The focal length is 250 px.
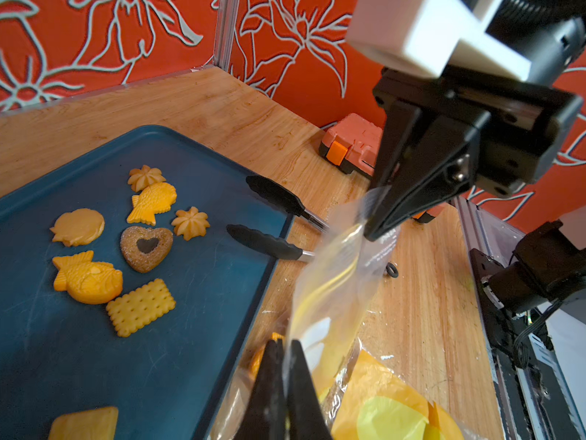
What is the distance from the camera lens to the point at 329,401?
241 millimetres

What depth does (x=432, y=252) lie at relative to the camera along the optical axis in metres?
0.456

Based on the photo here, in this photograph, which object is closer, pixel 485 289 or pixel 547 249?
pixel 547 249

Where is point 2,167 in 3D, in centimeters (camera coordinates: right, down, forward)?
(-32.5, -5.5, 26.5)

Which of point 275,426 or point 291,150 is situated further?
point 291,150

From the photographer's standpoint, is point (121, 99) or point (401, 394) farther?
point (121, 99)

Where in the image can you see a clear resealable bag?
(334, 290)

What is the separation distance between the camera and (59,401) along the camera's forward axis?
0.564ft

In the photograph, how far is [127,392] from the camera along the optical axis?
0.187 m

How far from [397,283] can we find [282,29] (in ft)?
2.067

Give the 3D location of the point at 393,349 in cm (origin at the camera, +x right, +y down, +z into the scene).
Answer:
(11.9, 14.4, 30.2)

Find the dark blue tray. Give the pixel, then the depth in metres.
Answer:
[7, 343], 0.179 metres

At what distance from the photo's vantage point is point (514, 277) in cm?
39.8

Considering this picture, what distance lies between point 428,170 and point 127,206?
308mm

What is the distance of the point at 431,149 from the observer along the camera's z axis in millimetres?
156

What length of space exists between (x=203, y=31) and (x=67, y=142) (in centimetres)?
45.7

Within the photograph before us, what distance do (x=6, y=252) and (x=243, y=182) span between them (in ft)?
0.859

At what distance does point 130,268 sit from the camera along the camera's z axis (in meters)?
0.242

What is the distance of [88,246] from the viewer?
9.47 inches
